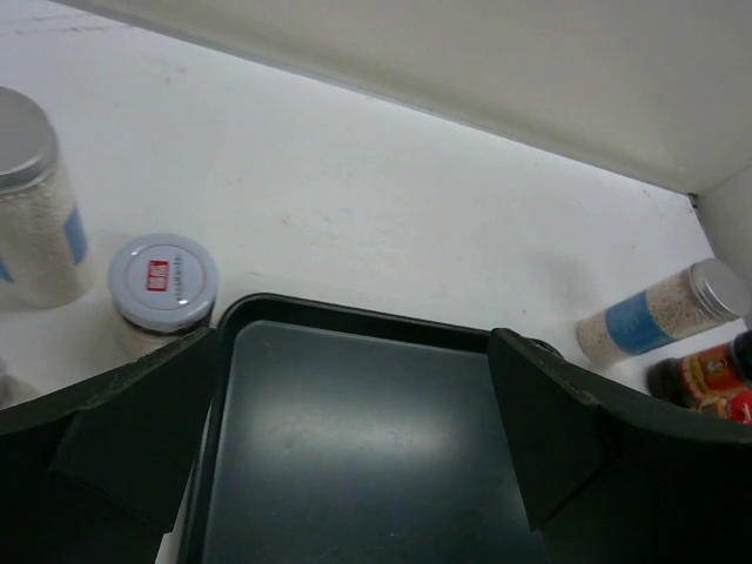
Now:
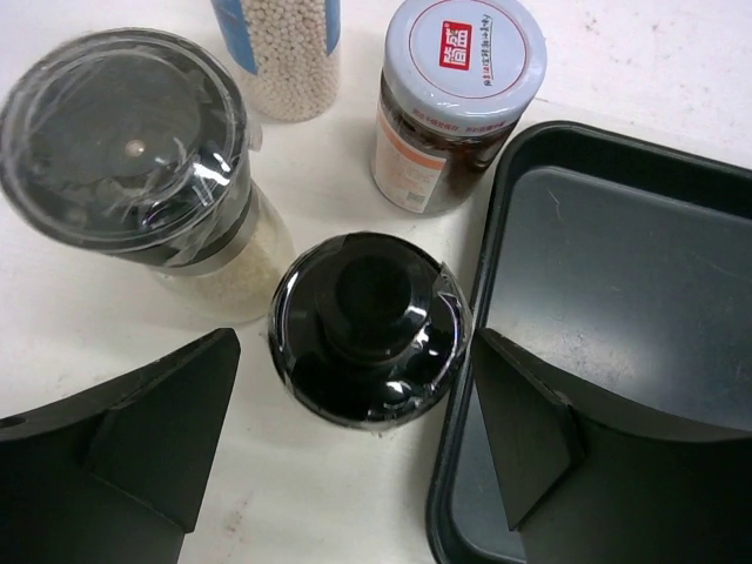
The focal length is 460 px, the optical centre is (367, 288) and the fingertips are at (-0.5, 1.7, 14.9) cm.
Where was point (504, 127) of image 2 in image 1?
[194, 322]
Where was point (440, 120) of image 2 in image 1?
[151, 324]
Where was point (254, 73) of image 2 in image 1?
[12, 282]
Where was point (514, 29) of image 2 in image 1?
[196, 262]
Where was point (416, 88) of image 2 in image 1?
[132, 307]
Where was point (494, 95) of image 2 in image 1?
[184, 305]
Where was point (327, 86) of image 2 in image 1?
[80, 282]
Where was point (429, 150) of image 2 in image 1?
[152, 337]
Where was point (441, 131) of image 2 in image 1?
[154, 329]
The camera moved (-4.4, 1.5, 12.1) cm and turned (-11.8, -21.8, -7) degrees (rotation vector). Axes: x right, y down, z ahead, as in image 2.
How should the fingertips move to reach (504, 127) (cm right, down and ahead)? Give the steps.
Same point in image 1: (194, 322)
Lens distortion: small
With the camera's turn undone = (194, 322) rotated by (11.8, 21.8, 7) degrees = (379, 217)
Shift in x = 379 - 504 = -125 px
Pixels from centre = 379 - 367 = 12 px
Depth = (focal length * move right - pixels from centre * move ahead) / shift = (460 * (-4.4) - 12 * 12.1) / (-125) = (-2024 - 145.2) / (-125) = -2169.2 / (-125) = 17.4 cm
Right of the camera = (x - centre x) * depth / focal length = (504 - 367) * 17.4 / 460 = 5.2 cm
Down from the camera = (y - centre y) * depth / focal length = (127 - 288) * 17.4 / 460 = -6.1 cm
Offset = (right, down, depth) - fingertips = (5.2, -6.1, 17.4) - (-0.5, 1.7, 14.9) = (5.7, -7.8, 2.5) cm
Is that point where the fingertips would close? no
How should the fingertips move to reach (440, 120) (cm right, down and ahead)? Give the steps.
Same point in image 1: (151, 324)
Lens distortion: small
With the camera's turn undone = (151, 324) rotated by (11.8, 21.8, 7) degrees = (342, 215)
Shift in x = 342 - 440 = -98 px
Pixels from centre = 342 - 367 = -25 px
Depth = (focal length * move right - pixels from centre * move ahead) / shift = (460 * (-4.4) - (-25) * 12.1) / (-98) = (-2024 - (-302.5)) / (-98) = -1721.5 / (-98) = 17.6 cm
Right of the camera = (x - centre x) * depth / focal length = (440 - 367) * 17.6 / 460 = 2.8 cm
Down from the camera = (y - centre y) * depth / focal length = (120 - 288) * 17.6 / 460 = -6.4 cm
Offset = (right, down, depth) - fingertips = (2.8, -6.4, 17.6) - (-0.5, 1.7, 14.9) = (3.3, -8.1, 2.7) cm
Is that point where the fingertips would close? no
